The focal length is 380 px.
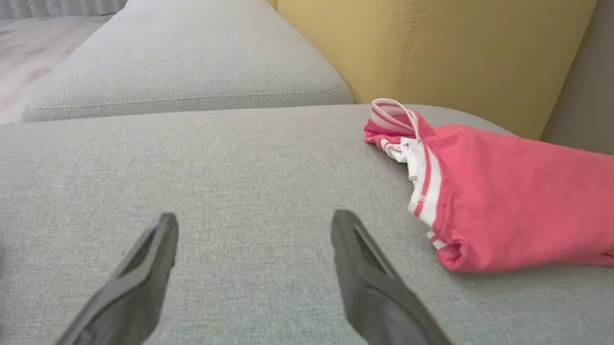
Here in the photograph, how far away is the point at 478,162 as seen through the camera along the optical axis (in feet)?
0.957

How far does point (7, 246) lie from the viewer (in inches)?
8.18

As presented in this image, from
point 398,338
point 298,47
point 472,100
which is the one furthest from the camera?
point 298,47

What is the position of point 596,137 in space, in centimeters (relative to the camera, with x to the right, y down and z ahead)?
(44.4, -5.3, 65.1)

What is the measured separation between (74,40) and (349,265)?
2.899 meters

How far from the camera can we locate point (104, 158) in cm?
30.4

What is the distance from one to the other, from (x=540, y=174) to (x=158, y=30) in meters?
0.804

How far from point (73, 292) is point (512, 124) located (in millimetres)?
692

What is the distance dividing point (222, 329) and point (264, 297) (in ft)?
0.095

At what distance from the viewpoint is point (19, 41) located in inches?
92.68

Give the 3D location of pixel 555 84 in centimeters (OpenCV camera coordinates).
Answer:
(39.2, -13.9, 67.0)

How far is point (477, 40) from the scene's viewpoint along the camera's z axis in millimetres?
595

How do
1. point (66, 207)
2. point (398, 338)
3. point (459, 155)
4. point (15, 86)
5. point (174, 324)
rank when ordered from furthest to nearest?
point (15, 86) → point (459, 155) → point (66, 207) → point (174, 324) → point (398, 338)

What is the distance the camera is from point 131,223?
236mm

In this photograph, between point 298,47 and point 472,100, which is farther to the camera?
point 298,47

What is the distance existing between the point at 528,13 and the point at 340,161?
43.6 cm

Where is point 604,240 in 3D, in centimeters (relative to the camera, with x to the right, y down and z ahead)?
(17.5, 4.1, 24.7)

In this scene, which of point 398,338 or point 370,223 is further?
point 370,223

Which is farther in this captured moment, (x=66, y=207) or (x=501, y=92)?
(x=501, y=92)

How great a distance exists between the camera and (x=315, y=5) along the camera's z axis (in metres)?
0.969

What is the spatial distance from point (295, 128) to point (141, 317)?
1.073 ft

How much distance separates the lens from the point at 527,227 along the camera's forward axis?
0.246 meters

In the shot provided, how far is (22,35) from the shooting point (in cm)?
252.4
